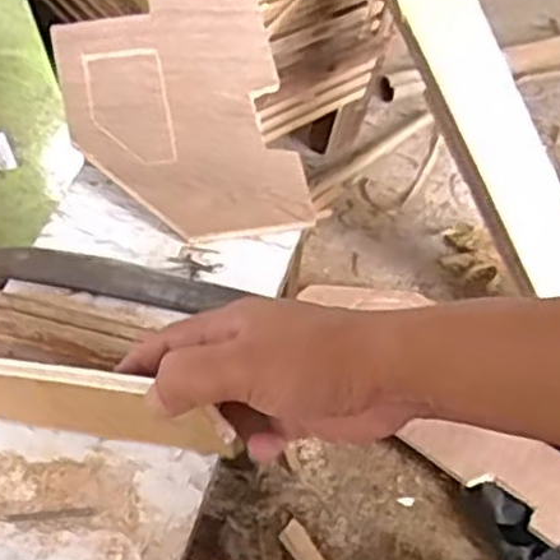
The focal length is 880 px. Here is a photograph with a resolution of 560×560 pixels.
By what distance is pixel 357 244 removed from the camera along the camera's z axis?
3.502ft

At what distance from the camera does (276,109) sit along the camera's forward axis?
1.029m

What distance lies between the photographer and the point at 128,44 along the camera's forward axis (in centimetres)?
67.1

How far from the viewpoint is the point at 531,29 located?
1431 millimetres

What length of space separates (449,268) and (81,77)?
0.552 m

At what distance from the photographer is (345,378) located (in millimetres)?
368

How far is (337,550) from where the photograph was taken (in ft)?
2.635

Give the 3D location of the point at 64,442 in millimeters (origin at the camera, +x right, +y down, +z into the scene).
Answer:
(-129, 97, 509)

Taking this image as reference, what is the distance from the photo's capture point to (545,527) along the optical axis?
0.791 meters

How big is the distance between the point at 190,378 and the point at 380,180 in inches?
31.60

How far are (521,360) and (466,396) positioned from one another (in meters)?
0.028

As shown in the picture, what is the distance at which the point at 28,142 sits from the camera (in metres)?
0.887

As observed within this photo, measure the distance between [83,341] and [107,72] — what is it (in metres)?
0.232

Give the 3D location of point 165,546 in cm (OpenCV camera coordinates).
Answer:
(-6.3, 14.7, 46.9)

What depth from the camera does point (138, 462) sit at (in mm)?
500

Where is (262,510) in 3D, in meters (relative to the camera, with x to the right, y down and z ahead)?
(-0.018, 0.220, 0.822)
